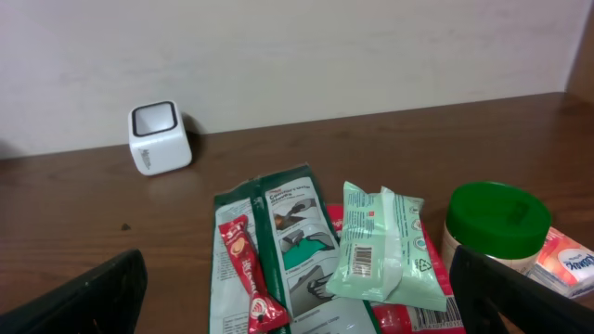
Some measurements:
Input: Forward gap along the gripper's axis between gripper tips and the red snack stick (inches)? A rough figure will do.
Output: To be level with the red snack stick, the gripper must still advance 5 inches.
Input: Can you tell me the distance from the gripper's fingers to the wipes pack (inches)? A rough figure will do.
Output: The straight-line distance between the gripper tips and the wipes pack is 6 inches.
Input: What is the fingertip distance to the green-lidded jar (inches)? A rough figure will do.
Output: The distance separating the green-lidded jar from the fingertips is 8 inches.
